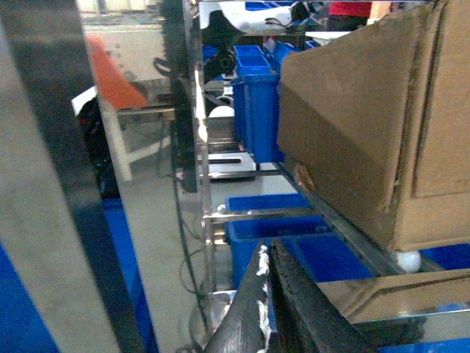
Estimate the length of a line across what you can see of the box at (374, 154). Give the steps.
True size ~ 19.6 cm
Opposite edges: (374, 24), (374, 240)
Size in the image = 240 - 24 = 216 px
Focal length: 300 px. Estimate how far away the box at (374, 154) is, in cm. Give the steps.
Depth = focal length * true size / size in the image = 300 * 19.6 / 216 = 27.2 cm
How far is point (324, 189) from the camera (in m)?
0.404
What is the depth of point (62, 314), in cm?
17.4
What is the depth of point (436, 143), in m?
0.225
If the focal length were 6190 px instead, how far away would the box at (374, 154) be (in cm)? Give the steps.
Depth = focal length * true size / size in the image = 6190 * 19.6 / 216 = 561.7 cm
